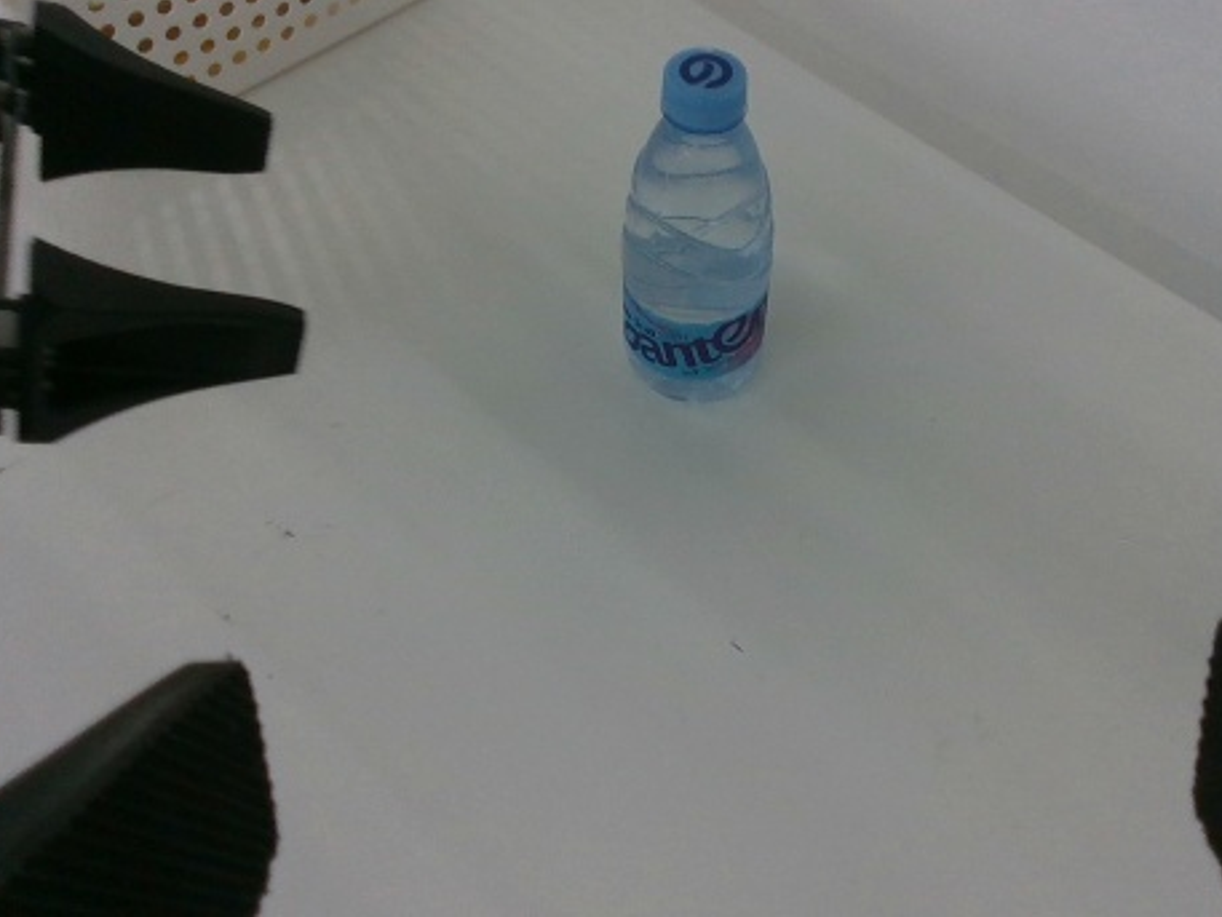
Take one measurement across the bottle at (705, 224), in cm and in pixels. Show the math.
Physical span: about 6.0 cm
Endpoints: (627, 224), (771, 224)
Span in pixels = 771 - 627 = 144 px
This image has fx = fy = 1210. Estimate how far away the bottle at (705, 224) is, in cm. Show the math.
Distance = focal length * physical span / span in pixels = 1210 * 6.0 / 144 = 50.4 cm
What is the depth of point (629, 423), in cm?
56.5
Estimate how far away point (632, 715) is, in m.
0.487
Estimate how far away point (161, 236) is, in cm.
61.6
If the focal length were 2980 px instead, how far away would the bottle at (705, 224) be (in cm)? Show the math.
Distance = focal length * physical span / span in pixels = 2980 * 6.0 / 144 = 124.2 cm
